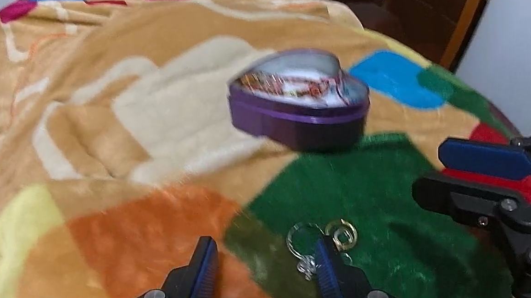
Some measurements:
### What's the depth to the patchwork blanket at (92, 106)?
213 mm

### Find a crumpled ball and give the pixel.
This image doesn't seem to have a crumpled ball in it.

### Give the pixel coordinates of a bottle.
I don't see the bottle anywhere in the frame.

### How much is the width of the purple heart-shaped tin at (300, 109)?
100 mm

